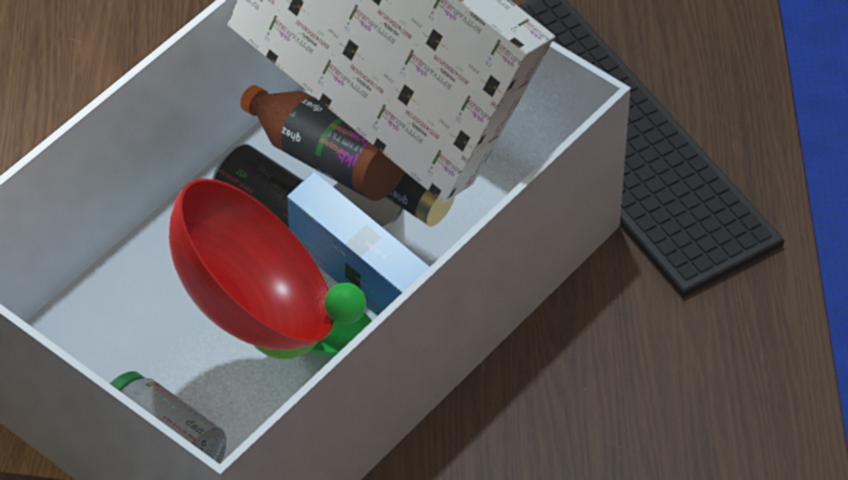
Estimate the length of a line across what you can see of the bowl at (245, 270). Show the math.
True size ~ 19.4 cm
Edges: (176, 201), (316, 341)
Apparent size = sqrt((316 - 176)**2 + (341 - 201)**2) = 198 px
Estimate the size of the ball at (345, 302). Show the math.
True size ~ 3.8 cm
Edges: (345, 283), (345, 323)
Apparent size = 323 - 283 = 40 px
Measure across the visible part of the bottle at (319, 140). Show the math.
True size ~ 5.9 cm
Edges: (306, 164), (334, 114)
Apparent size = sqrt((334 - 306)**2 + (164 - 114)**2) = 57 px
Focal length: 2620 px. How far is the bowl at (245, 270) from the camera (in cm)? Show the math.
Distance from the camera = focal length * true size / apparent size = 2620 * 19.4 / 198 = 256.7 cm
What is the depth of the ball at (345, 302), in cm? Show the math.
Distance from the camera = focal length * true size / apparent size = 2620 * 3.8 / 40 = 248.9 cm
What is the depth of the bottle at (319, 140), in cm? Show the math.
Distance from the camera = focal length * true size / apparent size = 2620 * 5.9 / 57 = 271.2 cm
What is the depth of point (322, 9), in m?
2.581
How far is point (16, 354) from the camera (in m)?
2.488
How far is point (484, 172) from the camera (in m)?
2.834
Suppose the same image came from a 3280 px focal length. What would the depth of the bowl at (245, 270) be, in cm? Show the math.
Distance from the camera = focal length * true size / apparent size = 3280 * 19.4 / 198 = 321.4 cm
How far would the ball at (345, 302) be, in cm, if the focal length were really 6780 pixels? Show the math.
Distance from the camera = focal length * true size / apparent size = 6780 * 3.8 / 40 = 644.1 cm
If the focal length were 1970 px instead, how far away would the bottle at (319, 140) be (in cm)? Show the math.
Distance from the camera = focal length * true size / apparent size = 1970 * 5.9 / 57 = 203.9 cm
